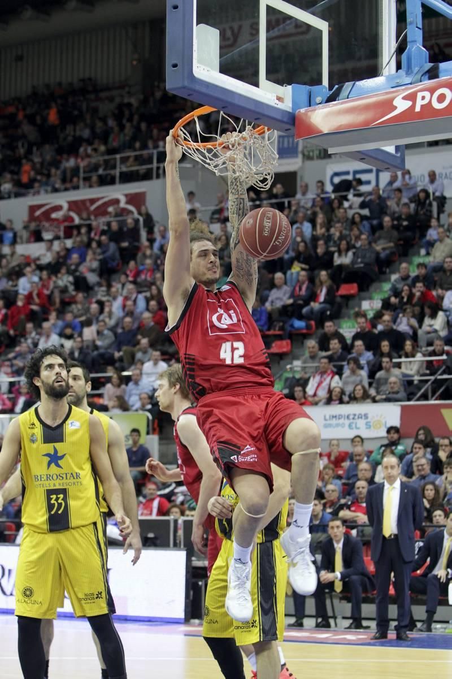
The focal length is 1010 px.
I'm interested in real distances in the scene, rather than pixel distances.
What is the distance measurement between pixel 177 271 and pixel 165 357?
13.5 metres

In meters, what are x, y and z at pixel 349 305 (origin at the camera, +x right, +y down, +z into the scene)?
(2.33, -0.64, 19.05)

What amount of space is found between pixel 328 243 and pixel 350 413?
189 inches

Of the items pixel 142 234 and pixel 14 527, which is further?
pixel 142 234

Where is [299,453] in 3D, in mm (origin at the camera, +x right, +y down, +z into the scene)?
(383, 597, 5289)

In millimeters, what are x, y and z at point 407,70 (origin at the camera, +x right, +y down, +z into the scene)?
(1132, -1676, 6301)

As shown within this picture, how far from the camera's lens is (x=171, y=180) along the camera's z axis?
229 inches

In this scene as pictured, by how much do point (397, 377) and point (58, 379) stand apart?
999 cm

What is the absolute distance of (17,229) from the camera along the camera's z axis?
88.3ft

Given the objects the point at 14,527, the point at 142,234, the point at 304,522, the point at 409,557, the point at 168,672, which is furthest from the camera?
the point at 142,234

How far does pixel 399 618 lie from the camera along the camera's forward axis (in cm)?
1094

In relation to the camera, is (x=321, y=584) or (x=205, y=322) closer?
(x=205, y=322)

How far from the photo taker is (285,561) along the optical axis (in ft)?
20.2

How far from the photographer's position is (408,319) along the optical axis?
658 inches

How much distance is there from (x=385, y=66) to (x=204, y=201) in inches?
698

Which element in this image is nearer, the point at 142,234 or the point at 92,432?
the point at 92,432

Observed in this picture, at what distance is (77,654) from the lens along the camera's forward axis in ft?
32.4

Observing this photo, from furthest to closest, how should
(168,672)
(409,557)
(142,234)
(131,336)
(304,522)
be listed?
(142,234)
(131,336)
(409,557)
(168,672)
(304,522)

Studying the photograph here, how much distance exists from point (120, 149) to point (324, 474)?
51.0ft

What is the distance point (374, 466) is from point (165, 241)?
9564 mm

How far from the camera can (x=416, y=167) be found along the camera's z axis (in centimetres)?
2086

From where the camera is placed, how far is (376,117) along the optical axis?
602cm

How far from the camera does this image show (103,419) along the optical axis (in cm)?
662
